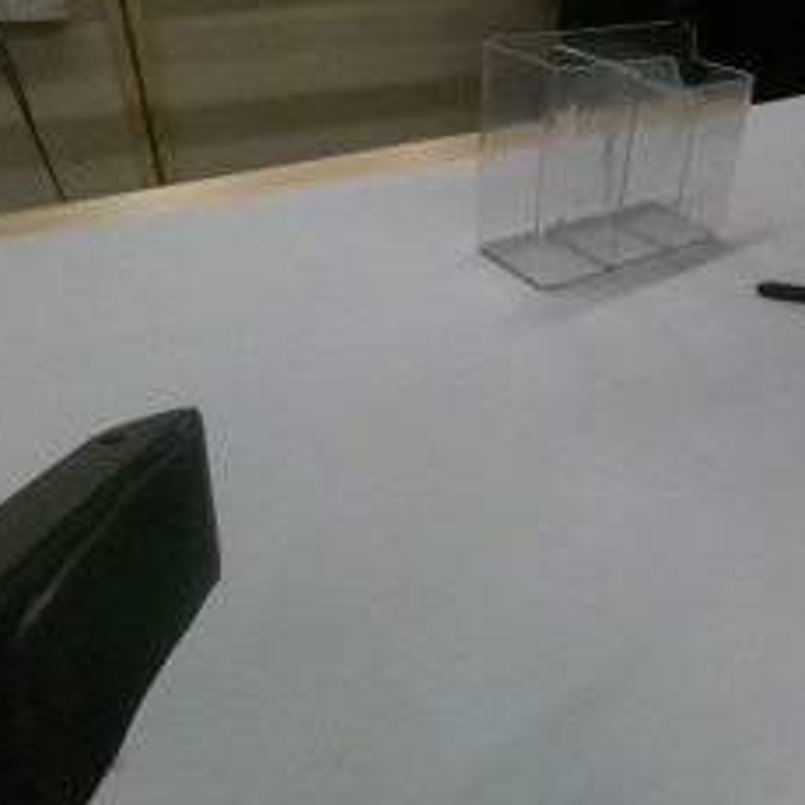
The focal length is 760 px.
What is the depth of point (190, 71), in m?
1.373
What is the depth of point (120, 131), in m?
1.343
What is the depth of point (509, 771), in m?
0.171
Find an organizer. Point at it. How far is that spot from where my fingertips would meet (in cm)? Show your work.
Where the fingertips would meet: pixel (563, 436), depth: about 11.4 cm
Organizer: pixel (614, 113), depth: about 32.3 cm
Ahead = object depth - fingertip depth = 32.3 - 11.4 = 20.9 cm
Right of the fingertips: about 3.9 cm
Down from the fingertips: about -12.3 cm
Total distance = sqrt(ahead^2 + right^2 + down^2) = sqrt(20.9^2 + 3.9^2 + (-12.3)^2) = 24.6 cm
